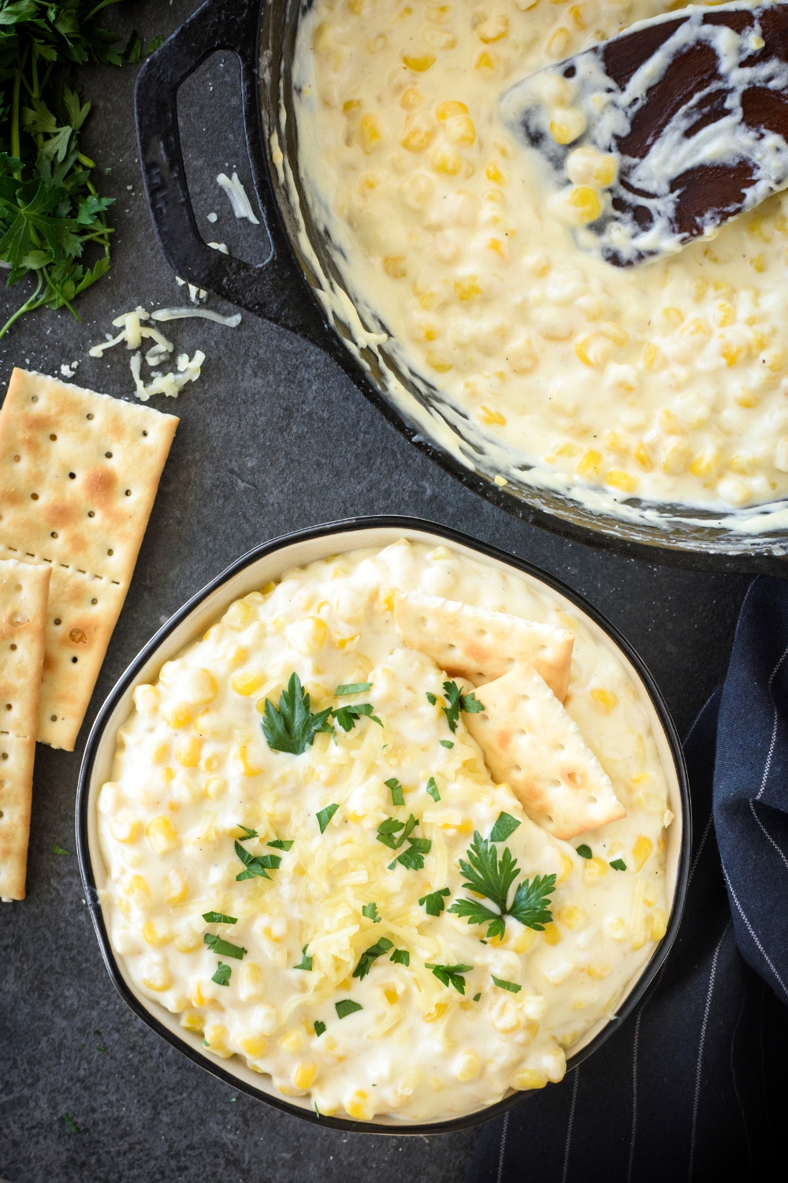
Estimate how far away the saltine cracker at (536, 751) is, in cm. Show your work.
Edges: (492, 681), (586, 832)
Actual size ≈ 4.5 cm
Size in the image = √((586 − 492)² + (832 − 681)²) = 178 px
Focal length ≈ 2140 px
Distance = focal length × actual size ÷ size in the image = 2140 × 4.5 ÷ 178 = 54.1 cm
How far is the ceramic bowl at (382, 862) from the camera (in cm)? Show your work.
Edges: (390, 516), (390, 1134)
Actual size ≈ 16.1 cm
Size in the image = 1134 − 516 = 618 px
Distance = focal length × actual size ÷ size in the image = 2140 × 16.1 ÷ 618 = 55.8 cm
